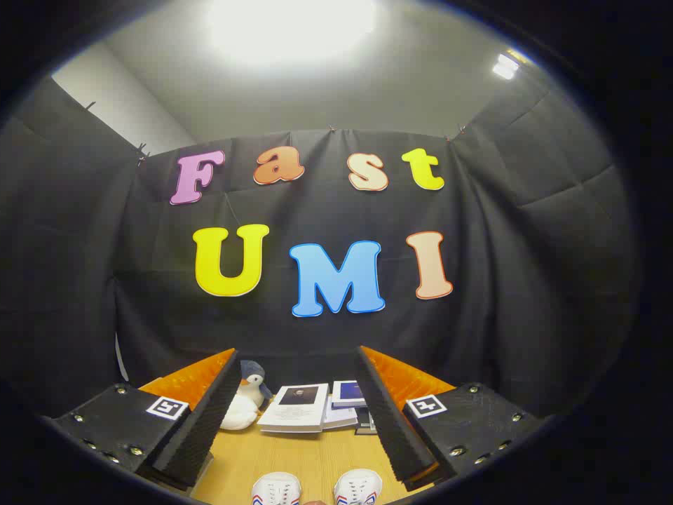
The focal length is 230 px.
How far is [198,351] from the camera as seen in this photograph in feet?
2.457

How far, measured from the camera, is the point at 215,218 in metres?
0.925

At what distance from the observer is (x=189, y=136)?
6.619 feet

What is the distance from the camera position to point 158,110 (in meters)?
1.333

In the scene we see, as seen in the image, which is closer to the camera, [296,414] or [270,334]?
[296,414]

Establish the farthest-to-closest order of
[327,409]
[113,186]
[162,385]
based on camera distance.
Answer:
[113,186], [327,409], [162,385]

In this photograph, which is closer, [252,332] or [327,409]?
[327,409]

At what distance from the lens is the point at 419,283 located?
2.996 ft

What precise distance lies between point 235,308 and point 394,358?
67.9 cm

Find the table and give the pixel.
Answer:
(299, 456)

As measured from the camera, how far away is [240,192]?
97.5cm

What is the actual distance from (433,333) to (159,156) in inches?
72.63

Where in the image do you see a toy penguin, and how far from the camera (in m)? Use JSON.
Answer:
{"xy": [245, 403], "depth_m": 0.471}

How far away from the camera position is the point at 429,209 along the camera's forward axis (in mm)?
1029

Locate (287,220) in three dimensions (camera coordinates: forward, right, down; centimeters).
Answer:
(95.1, -20.6, -15.7)

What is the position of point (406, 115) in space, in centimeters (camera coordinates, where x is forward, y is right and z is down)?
(210.4, 88.5, -178.2)

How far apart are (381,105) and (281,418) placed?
9.462 feet

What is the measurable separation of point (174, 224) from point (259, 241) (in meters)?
0.466

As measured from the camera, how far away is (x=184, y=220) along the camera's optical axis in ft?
2.970
